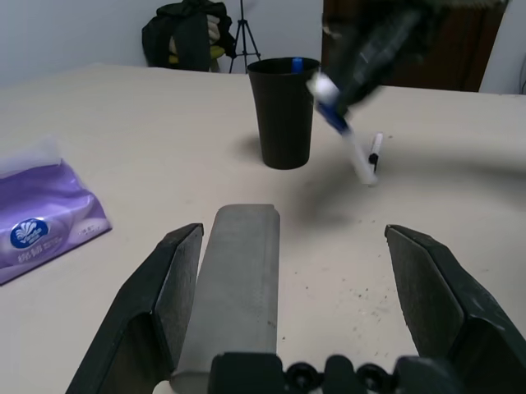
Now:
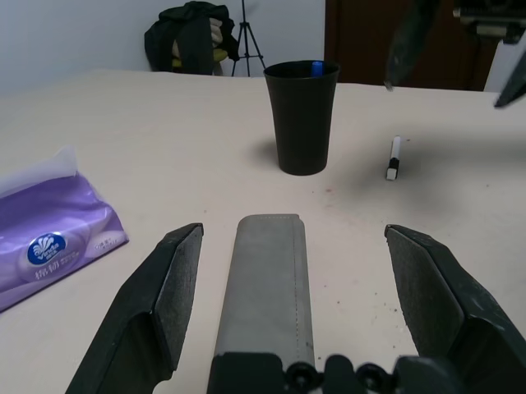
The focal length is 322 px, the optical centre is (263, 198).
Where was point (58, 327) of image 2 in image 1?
[38, 308]
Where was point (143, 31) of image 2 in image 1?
[140, 27]
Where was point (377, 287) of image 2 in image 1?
[345, 275]
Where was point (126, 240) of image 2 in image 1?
[109, 228]
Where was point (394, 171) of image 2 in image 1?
[372, 166]
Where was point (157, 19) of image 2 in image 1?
[154, 15]
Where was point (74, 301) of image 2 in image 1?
[55, 284]
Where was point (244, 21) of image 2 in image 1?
[242, 19]
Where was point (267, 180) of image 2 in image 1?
[250, 174]
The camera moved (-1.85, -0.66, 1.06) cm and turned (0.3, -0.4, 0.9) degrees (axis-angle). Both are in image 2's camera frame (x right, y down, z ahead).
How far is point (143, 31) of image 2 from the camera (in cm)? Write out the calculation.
In image 1: (140, 27)
Lens distortion: small
Corrected for the turn = (140, 27) rotated by (-0.3, 0.4, -0.9) degrees = (140, 32)
Parallax in x = 140 − 143 = -3 px, too small to triangulate
Depth ≈ 163.2 cm
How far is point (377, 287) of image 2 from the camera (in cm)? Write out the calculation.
In image 1: (345, 275)
Lens distortion: small
Corrected for the turn = (345, 275) rotated by (-0.3, 0.4, -0.9) degrees = (349, 276)
Parallax in x = 349 − 377 = -28 px
Pixels from centre = 349 − 263 = 86 px
Depth = (focal length × move right − pixels from centre × move ahead) ÷ parallax = (322 × (-1.85) − 86 × 1.06) ÷ (-28) = (-595.7 − 91.16) ÷ (-28) = -686.86 ÷ (-28) = 24.5 cm
